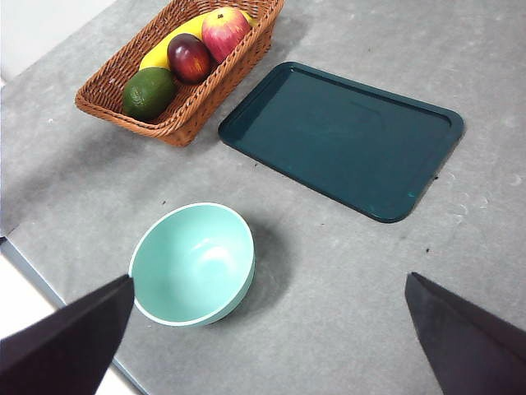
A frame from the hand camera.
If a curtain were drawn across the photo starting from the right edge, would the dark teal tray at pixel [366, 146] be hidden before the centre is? yes
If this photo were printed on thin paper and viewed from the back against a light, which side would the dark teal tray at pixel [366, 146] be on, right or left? left
